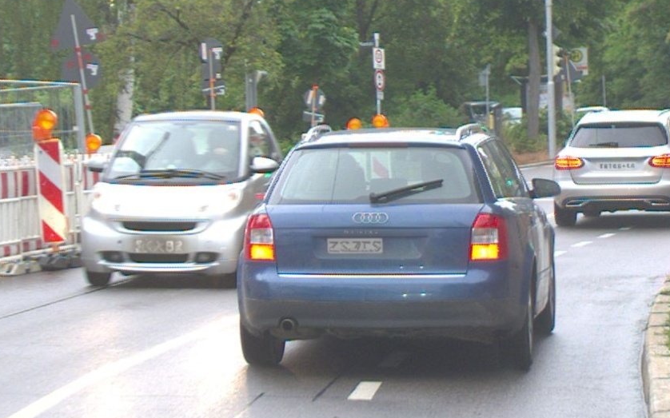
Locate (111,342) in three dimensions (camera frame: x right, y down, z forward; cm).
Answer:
(-147, 88, 1804)

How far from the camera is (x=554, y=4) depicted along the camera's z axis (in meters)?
79.1

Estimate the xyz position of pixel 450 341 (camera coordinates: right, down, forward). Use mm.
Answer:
(634, 723, 15126)

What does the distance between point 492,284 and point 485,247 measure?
8.1 inches

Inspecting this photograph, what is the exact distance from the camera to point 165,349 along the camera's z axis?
17.4 m

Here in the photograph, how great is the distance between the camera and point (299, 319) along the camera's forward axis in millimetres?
15152

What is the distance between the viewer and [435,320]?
15.0 m

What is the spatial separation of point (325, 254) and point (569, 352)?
2.97 meters

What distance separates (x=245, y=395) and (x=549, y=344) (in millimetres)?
3988

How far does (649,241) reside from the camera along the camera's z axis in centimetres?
3068

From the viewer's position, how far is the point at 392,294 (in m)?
15.0

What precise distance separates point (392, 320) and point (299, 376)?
3.16 ft

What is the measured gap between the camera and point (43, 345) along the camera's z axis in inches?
716

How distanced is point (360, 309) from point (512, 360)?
1112 millimetres

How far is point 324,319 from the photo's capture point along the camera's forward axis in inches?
595

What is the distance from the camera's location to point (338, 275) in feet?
49.5

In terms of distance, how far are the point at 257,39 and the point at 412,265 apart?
1271 inches

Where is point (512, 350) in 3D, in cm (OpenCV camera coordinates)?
(101, 81, 1580)
